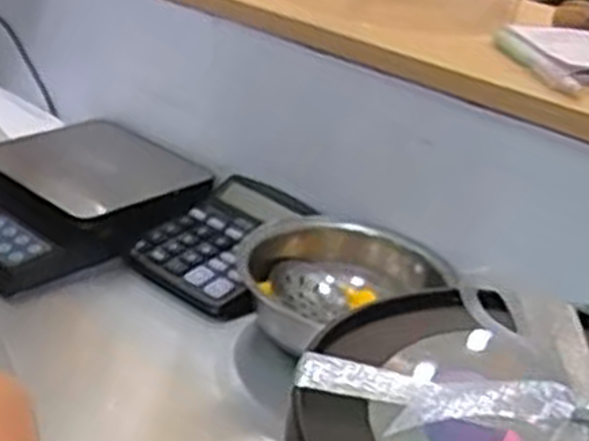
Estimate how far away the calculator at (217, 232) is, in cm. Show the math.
Opposite edges: (256, 180), (177, 298)
True span ≈ 11.7 cm
Span in pixels = √((256 - 177)² + (298 - 180)²) = 142 px
Focal length ≈ 940 px
Distance = focal length × true span / span in pixels = 940 × 11.7 / 142 = 77.5 cm
